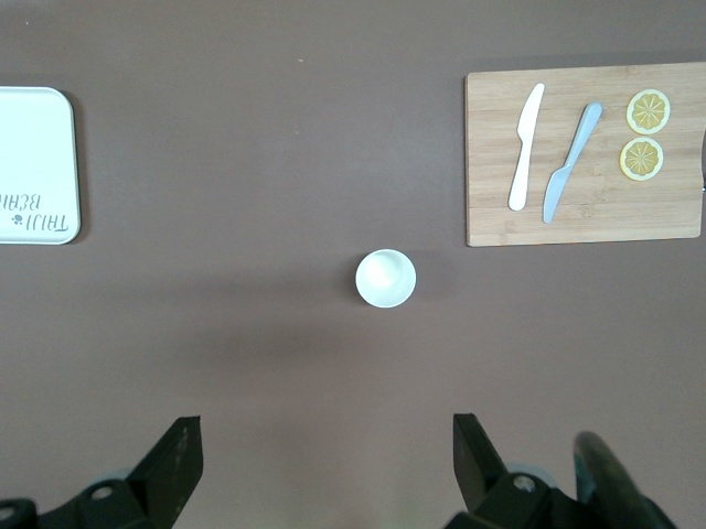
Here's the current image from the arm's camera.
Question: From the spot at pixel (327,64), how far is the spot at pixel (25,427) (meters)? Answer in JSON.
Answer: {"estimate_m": 0.72}

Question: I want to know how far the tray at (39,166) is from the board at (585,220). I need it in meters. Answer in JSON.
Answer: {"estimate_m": 0.79}

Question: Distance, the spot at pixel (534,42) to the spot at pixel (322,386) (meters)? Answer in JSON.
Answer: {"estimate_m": 0.58}

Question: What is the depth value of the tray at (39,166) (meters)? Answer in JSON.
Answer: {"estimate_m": 0.61}

